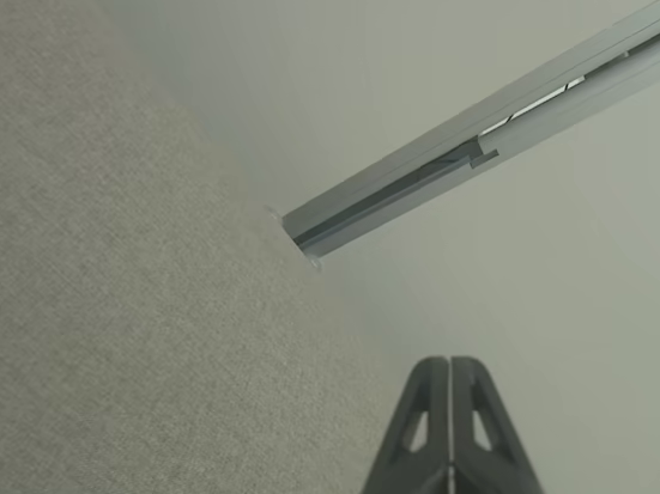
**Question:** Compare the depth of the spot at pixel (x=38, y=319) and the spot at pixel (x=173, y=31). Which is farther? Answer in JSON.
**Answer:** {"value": "spot at pixel (x=173, y=31)"}

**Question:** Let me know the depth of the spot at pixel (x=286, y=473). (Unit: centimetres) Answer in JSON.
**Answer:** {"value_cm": 27.8}

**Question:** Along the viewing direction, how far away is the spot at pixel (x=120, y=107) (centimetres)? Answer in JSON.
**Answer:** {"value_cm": 33.9}

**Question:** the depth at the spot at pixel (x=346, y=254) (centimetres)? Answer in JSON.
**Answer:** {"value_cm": 76.9}

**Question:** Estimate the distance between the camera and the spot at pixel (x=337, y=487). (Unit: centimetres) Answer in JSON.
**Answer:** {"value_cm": 30.4}

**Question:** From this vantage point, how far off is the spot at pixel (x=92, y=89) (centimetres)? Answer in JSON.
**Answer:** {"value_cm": 32.5}

